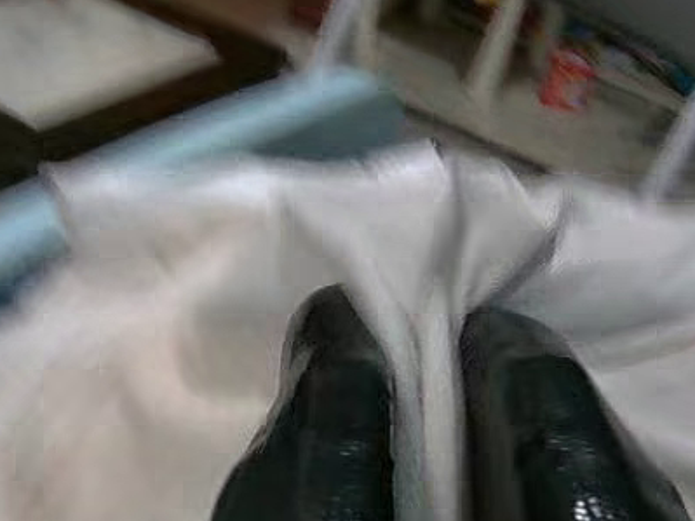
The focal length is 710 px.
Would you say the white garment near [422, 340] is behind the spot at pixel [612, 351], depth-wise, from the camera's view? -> No
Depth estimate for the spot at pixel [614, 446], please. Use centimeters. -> 6.2 cm
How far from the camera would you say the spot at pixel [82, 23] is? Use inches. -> 35.1 in
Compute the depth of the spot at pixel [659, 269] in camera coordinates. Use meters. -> 0.115 m
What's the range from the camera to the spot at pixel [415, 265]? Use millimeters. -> 92 mm
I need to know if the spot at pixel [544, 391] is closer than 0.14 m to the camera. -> Yes
